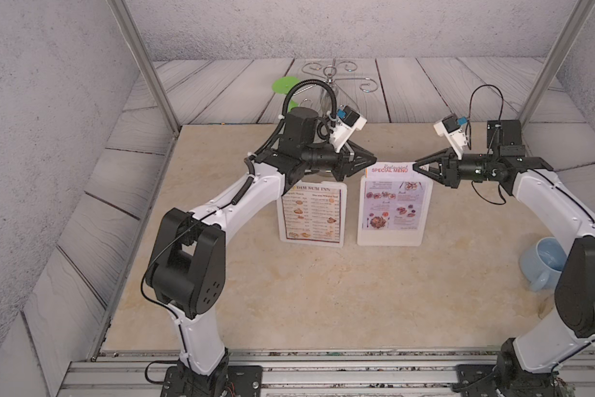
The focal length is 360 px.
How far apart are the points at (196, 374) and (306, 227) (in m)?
0.391
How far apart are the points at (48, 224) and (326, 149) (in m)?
0.562
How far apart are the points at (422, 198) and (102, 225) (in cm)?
75.6
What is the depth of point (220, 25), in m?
1.004
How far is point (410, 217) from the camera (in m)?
0.899
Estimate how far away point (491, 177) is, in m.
0.693
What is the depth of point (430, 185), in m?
0.842
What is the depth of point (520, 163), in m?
0.651
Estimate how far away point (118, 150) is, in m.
0.952
